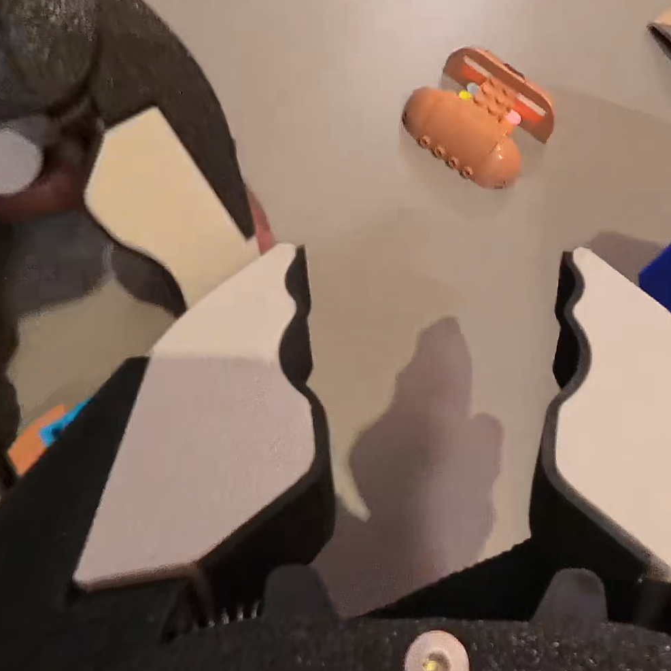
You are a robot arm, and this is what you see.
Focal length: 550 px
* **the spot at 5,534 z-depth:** 2.9 in
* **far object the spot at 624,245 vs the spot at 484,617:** the spot at 624,245
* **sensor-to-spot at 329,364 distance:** 8.0 in
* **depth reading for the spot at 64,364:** 7.7 in
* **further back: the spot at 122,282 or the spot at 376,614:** the spot at 122,282
